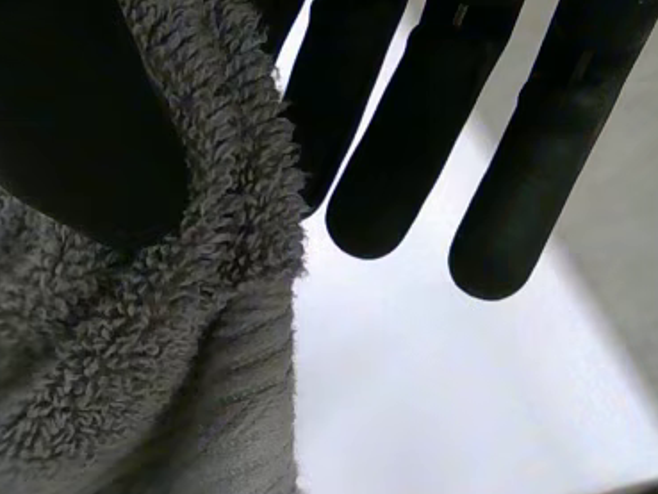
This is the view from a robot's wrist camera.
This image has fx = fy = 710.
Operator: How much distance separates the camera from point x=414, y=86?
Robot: That's 13.4 centimeters.
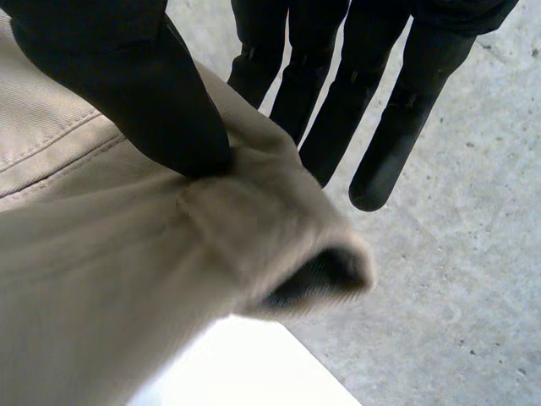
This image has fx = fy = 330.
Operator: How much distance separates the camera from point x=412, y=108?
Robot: That's 12.7 centimeters.
